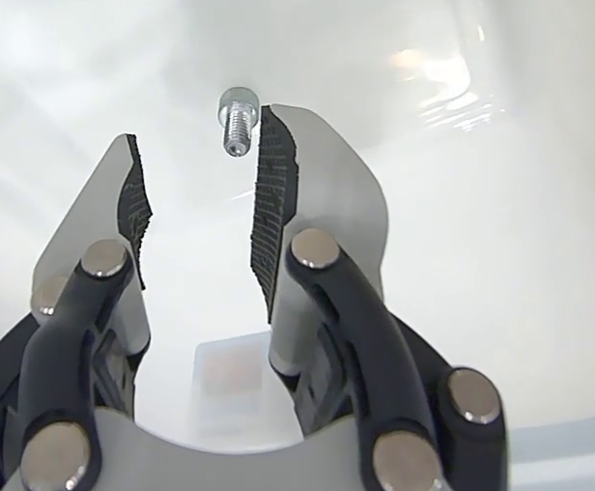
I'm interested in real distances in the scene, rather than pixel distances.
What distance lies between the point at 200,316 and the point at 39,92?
147 mm

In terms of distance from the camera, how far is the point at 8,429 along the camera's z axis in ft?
0.23

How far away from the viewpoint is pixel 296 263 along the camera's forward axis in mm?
88

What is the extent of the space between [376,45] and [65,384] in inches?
4.31

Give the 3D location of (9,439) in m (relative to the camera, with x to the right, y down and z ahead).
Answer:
(-0.042, 0.028, 0.069)

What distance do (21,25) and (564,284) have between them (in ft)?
0.78

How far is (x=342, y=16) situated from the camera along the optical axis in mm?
117

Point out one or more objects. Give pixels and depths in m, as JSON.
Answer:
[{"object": "small bolt", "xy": [238, 125], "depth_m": 0.133}]

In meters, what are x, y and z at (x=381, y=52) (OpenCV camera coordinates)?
(0.023, -0.054, 0.127)

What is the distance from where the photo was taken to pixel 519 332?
10.24 inches

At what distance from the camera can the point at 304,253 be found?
0.09m

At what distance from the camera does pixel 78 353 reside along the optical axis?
71 mm

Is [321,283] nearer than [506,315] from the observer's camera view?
Yes

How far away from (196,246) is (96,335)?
0.417 feet

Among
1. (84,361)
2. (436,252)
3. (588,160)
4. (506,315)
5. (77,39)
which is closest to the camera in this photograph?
(84,361)

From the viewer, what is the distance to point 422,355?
8.5cm

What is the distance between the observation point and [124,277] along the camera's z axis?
8.3 centimetres

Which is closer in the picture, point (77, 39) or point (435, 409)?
point (435, 409)
